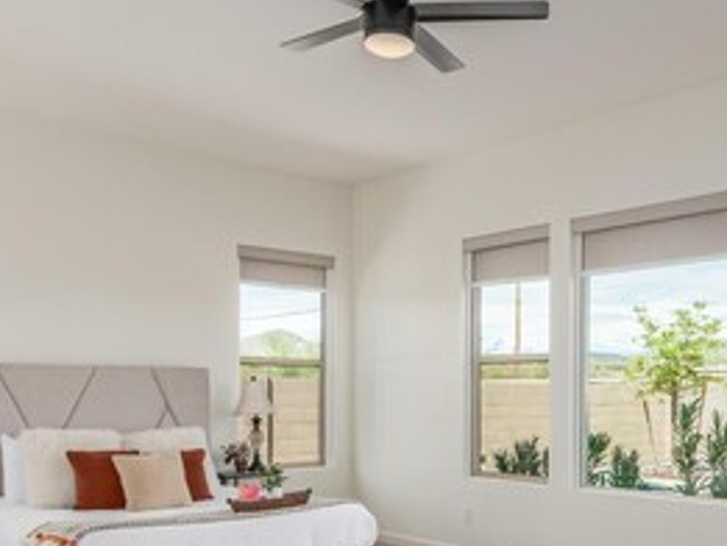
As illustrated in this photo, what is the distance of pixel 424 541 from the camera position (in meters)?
6.62

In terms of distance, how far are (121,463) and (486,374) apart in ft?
8.19

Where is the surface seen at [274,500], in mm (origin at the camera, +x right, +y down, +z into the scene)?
(-454, 1215, 4880)

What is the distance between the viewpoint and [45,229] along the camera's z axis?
20.7 feet

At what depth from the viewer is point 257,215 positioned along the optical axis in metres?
7.17

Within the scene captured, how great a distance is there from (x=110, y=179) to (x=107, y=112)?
0.59m

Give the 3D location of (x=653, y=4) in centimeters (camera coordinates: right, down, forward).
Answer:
(131, -121, 402)

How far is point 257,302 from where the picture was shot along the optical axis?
7.21 metres

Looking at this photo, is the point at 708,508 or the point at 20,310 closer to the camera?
the point at 708,508

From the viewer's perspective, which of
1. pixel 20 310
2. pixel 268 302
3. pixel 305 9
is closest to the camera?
pixel 305 9

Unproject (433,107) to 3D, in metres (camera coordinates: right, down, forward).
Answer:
(0.45, -0.99, 5.59)

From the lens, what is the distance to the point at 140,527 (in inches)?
170

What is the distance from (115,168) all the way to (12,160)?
63cm

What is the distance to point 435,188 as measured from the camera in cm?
689

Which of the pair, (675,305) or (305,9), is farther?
(675,305)

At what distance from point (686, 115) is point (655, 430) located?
6.16 feet

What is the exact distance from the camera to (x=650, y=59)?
15.3 feet

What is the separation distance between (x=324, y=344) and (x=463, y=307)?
1434mm

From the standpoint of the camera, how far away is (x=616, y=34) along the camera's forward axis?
4375 millimetres

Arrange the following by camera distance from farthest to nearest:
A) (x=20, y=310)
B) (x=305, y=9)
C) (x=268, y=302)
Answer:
1. (x=268, y=302)
2. (x=20, y=310)
3. (x=305, y=9)

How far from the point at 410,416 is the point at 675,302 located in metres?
2.42

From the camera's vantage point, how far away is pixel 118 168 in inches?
260

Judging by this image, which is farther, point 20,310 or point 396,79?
point 20,310
